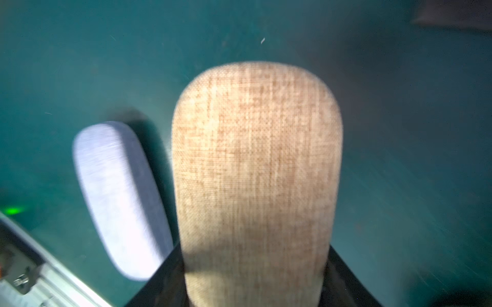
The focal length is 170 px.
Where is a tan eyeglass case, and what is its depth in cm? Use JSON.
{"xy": [255, 173], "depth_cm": 5.8}
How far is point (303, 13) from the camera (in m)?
0.147
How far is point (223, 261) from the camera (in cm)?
6.5
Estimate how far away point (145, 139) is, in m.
0.188
